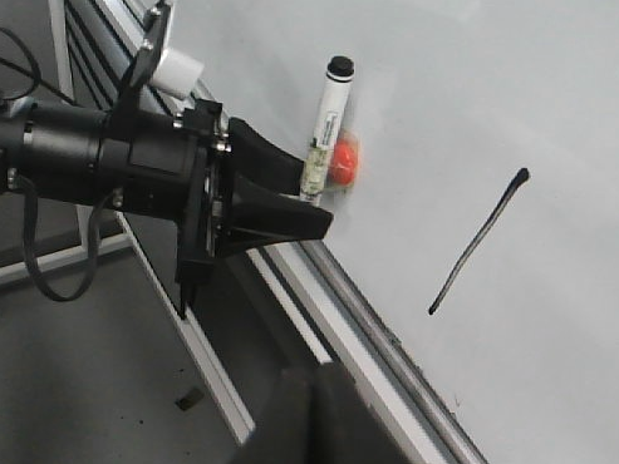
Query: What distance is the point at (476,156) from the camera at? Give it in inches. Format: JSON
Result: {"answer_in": 11.5}
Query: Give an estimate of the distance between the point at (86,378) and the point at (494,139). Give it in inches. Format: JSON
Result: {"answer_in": 45.4}
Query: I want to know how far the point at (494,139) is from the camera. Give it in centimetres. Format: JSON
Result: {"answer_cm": 27.9}
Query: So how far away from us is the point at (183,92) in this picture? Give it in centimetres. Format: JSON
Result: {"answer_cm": 31.7}
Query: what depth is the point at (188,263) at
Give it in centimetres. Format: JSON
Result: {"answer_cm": 32.0}
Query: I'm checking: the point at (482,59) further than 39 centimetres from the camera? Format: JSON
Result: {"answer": false}
